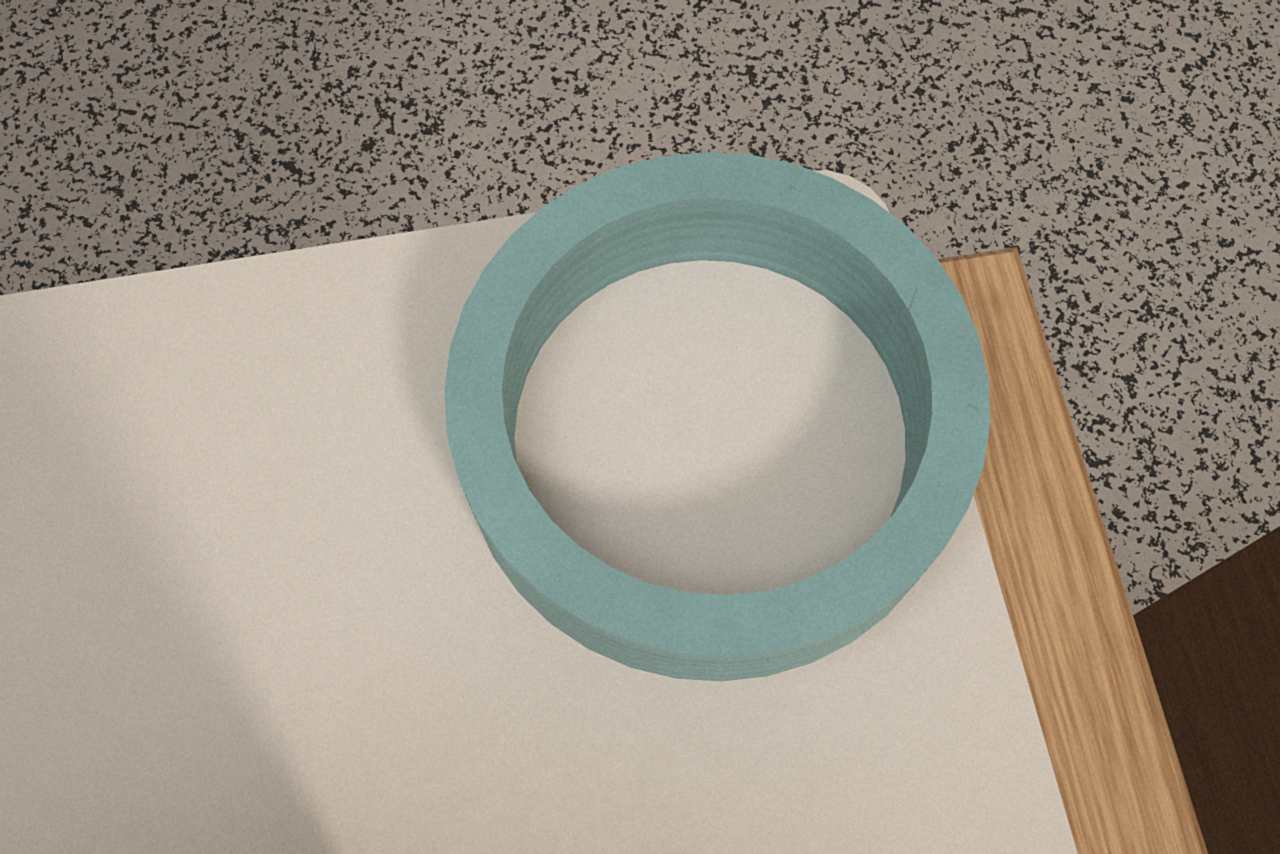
If you stretched a string from the spot at (1235, 54) straight to the spot at (606, 752), how long would it be? Tell me briefly.
=> Estimated: 142.0 centimetres.
how far is the spot at (237, 329) from the spot at (956, 276) in real life
Tell me briefly.
=> ~14.6 centimetres
Could you estimate how far the spot at (475, 240) is from the camera? Tell me briefly.
=> Depth: 25.9 centimetres.
Give me the depth of the spot at (1235, 54). Answer in a sentence.
=> I'd say 138.4 centimetres.
I'd like the distance from the camera to the spot at (890, 320). Tell me briefly.
=> Close to 23.6 centimetres.
Out of the spot at (606, 752) and the spot at (956, 276), which is closer in? Answer in a sentence.
=> The spot at (606, 752) is nearer the lens.
The spot at (563, 335) — depth? Tell me briefly.
=> Estimated at 25.1 centimetres.
